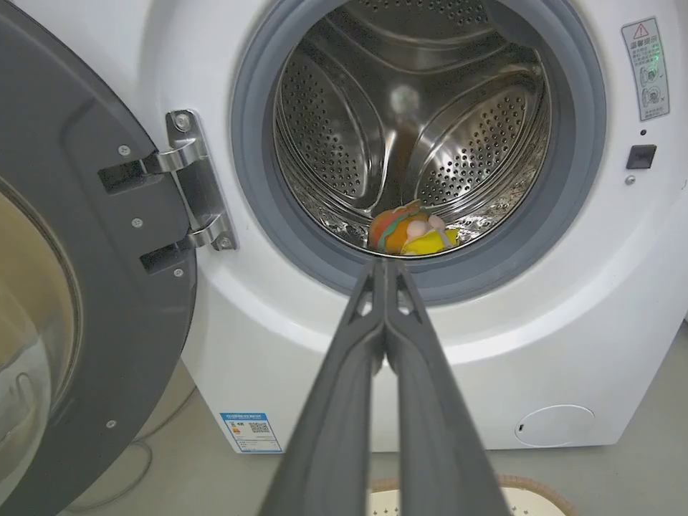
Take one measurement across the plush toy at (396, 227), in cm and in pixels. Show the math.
True span ≈ 12.5 cm
Opposite edges: (370, 227), (446, 227)
Span in the image = 446 − 370 = 76 px
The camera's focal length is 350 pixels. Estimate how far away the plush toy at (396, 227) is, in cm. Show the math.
Distance = focal length × true span / span in the image = 350 × 12.5 / 76 = 57.6 cm
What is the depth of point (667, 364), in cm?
68.2
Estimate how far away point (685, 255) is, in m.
0.348
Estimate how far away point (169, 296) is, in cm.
31.9
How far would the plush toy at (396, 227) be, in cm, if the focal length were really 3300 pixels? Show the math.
Distance = focal length × true span / span in the image = 3300 × 12.5 / 76 = 542.8 cm
